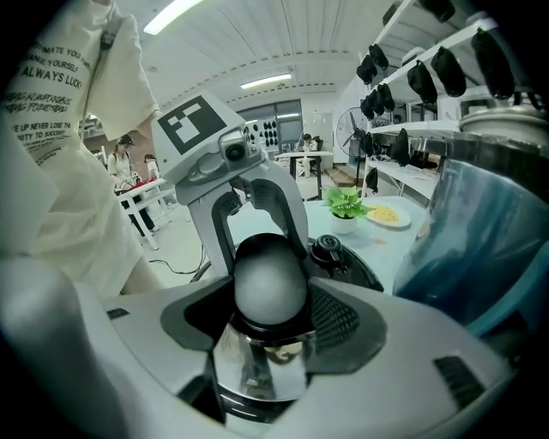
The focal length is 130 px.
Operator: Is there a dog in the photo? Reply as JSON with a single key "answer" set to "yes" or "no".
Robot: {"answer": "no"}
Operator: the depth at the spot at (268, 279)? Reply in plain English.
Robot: 0.11 m or so.
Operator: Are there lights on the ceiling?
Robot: Yes, there are.
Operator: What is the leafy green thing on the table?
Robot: It is a small plant in a white pot.
